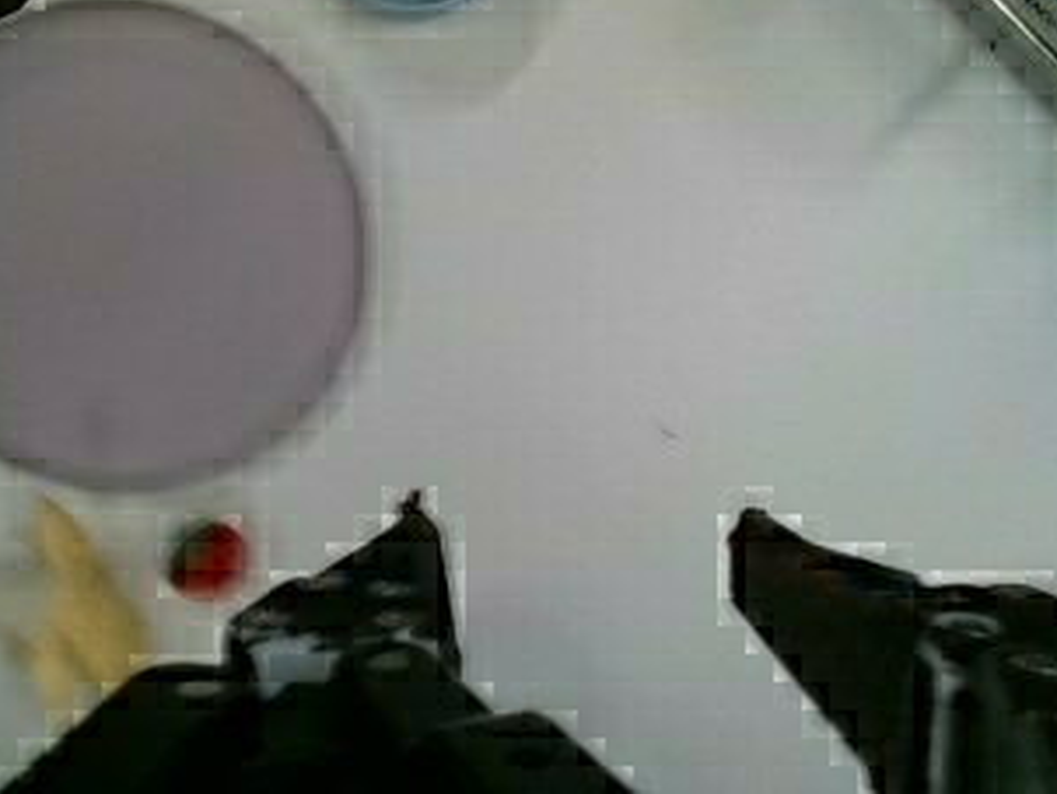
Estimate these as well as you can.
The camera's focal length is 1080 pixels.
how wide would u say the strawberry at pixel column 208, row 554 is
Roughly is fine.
4 cm wide.
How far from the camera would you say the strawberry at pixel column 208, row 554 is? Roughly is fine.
Looks like 52 cm.
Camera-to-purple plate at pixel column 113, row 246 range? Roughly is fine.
Around 47 cm.
